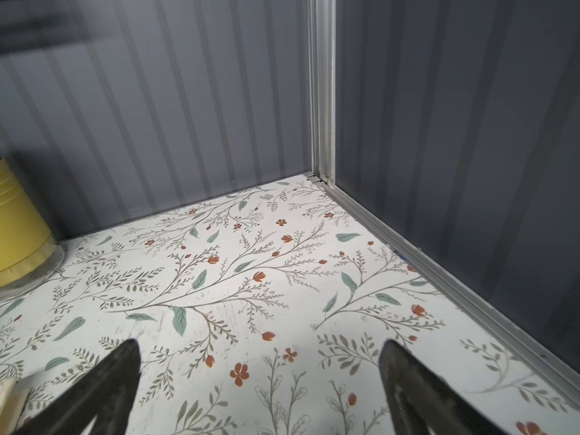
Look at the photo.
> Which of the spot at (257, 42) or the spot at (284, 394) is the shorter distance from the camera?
the spot at (284, 394)
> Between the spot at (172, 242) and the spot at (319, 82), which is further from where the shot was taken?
the spot at (319, 82)
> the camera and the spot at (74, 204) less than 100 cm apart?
yes
